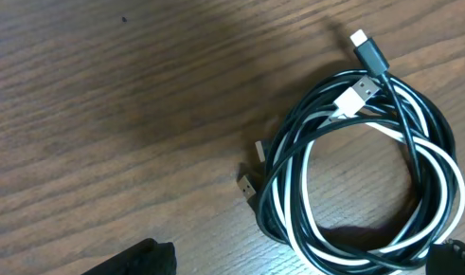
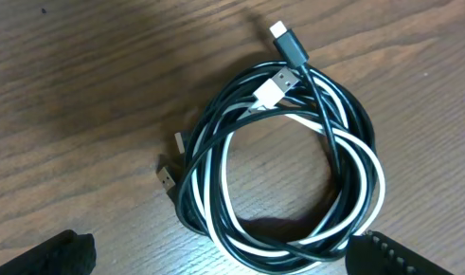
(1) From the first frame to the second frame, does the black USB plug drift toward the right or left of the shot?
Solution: left
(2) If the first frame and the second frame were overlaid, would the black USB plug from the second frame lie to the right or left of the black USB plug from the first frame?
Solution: left
